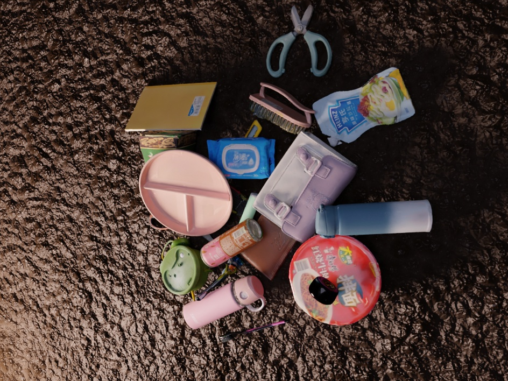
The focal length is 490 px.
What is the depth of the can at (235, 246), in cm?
111.6
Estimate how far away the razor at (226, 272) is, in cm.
115.2
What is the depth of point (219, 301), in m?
1.128
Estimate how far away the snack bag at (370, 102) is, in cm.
102.1
